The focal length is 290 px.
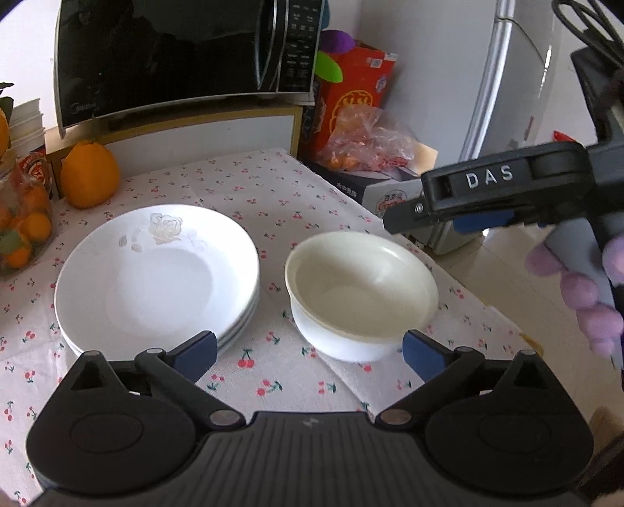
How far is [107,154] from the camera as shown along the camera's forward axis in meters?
0.308

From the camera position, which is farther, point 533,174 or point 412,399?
point 533,174

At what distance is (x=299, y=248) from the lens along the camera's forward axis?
221 millimetres

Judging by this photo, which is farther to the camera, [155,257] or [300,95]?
[300,95]

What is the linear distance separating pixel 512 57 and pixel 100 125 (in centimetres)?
90.7

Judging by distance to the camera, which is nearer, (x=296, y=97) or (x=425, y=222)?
(x=425, y=222)

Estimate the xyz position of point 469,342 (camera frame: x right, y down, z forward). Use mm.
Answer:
(148, 72, 233)

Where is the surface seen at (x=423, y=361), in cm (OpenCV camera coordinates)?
(4.7, 4.0, 11.0)

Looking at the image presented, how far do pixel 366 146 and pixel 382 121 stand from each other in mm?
90

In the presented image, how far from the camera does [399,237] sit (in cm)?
34.7

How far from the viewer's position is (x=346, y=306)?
0.235 meters

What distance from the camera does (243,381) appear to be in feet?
0.616

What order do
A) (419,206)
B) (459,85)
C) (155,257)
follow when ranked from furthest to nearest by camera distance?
(459,85) → (155,257) → (419,206)

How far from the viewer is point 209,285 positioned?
0.226 meters

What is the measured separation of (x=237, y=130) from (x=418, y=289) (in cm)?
44.6

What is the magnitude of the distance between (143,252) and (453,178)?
25.1 cm

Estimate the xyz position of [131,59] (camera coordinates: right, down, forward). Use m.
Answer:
(-0.249, -0.287, 0.269)

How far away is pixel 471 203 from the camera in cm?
10.4

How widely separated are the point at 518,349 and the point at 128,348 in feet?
1.131

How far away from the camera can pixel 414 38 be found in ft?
1.949

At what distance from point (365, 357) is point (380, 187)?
54.8 cm

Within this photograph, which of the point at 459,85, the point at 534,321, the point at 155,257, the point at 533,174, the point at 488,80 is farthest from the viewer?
the point at 534,321

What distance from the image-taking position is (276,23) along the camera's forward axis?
34.6 centimetres
